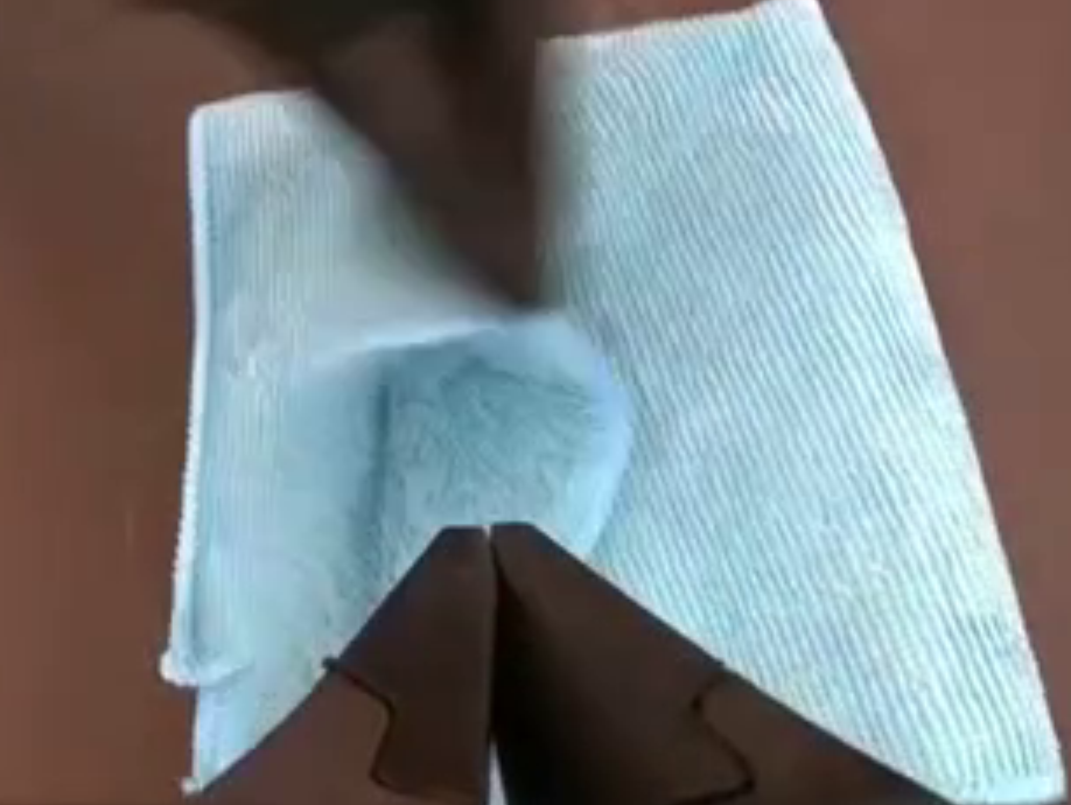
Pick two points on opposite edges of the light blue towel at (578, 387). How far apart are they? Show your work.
Physical size ≈ 15.1 cm
Opposite edges: (192, 375), (958, 399)
Size in pixels = √((958 - 192)² + (399 - 375)²) = 766 px
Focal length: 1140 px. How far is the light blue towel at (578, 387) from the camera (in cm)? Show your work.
Depth = focal length · physical size / size in pixels = 1140 · 15.1 / 766 = 22.5 cm
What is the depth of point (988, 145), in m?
0.217
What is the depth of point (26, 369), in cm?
26.8
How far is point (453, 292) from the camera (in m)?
0.232
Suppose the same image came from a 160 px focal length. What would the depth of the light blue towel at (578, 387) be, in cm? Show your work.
Depth = focal length · physical size / size in pixels = 160 · 15.1 / 766 = 3.2 cm
